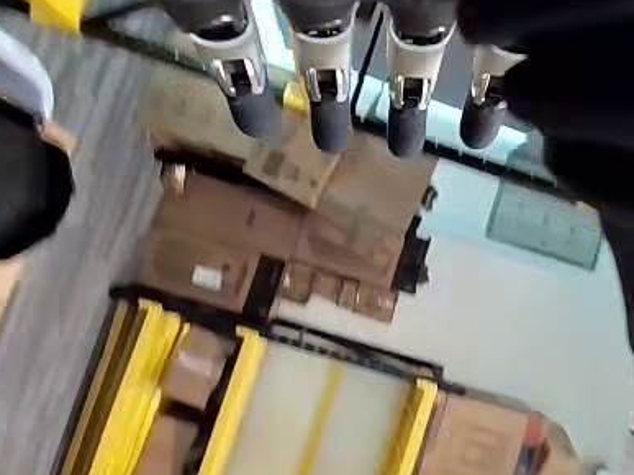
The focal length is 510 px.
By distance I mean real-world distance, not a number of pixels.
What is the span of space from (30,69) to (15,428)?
58.76 inches

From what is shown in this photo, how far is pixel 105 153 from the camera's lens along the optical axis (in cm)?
165.6

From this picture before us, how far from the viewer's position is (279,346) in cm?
232.4

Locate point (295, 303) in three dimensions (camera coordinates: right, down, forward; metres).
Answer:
(-0.089, 0.285, 2.197)

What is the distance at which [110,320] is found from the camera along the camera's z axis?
205.8cm

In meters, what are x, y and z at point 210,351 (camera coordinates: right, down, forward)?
(-0.392, 0.426, 1.950)

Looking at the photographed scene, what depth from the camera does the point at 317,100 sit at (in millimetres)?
190

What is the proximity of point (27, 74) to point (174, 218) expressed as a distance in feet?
5.123

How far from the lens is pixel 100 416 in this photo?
2004mm

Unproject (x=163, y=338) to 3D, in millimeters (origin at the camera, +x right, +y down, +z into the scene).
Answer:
(-561, 374, 1956)

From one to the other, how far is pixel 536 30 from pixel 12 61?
1.794ft

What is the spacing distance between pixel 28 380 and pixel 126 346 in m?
0.419

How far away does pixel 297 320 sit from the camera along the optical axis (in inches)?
88.18

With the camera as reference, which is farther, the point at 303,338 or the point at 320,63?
the point at 303,338

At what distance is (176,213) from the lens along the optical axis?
6.743 feet

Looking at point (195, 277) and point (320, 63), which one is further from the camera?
point (195, 277)

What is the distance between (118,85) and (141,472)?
1387 millimetres

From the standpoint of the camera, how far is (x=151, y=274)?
6.750 ft

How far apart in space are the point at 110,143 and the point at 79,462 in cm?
125.5

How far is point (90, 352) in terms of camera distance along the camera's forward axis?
1994 mm
